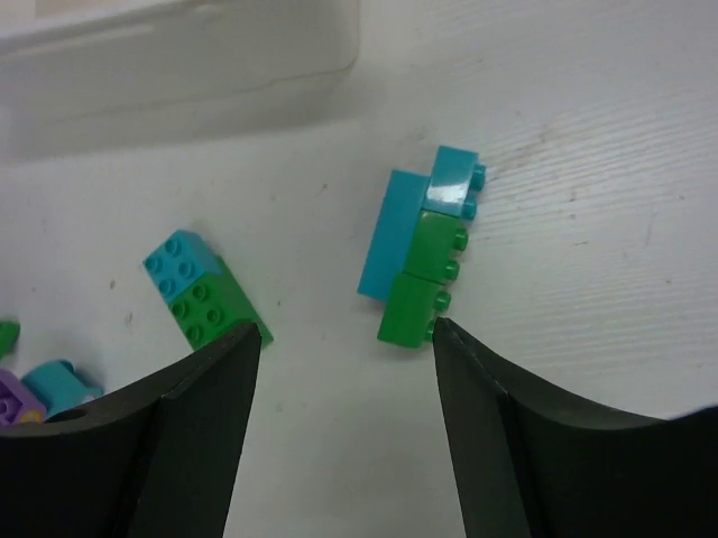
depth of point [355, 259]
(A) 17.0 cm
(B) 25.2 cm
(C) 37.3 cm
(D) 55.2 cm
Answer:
B
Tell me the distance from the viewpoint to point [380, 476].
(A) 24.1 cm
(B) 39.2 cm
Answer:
A
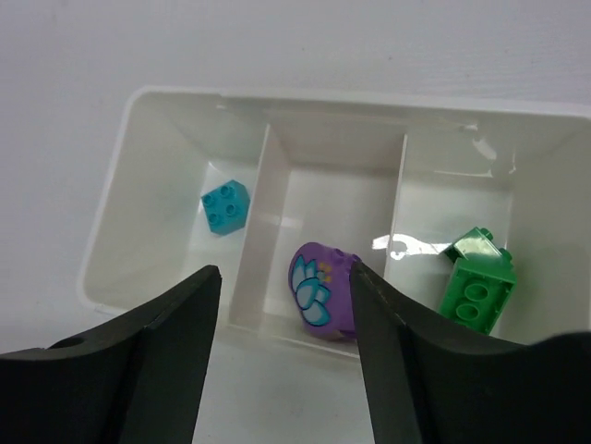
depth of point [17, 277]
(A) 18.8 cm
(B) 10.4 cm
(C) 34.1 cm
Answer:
C
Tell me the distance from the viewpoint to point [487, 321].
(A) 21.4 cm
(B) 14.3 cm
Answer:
A
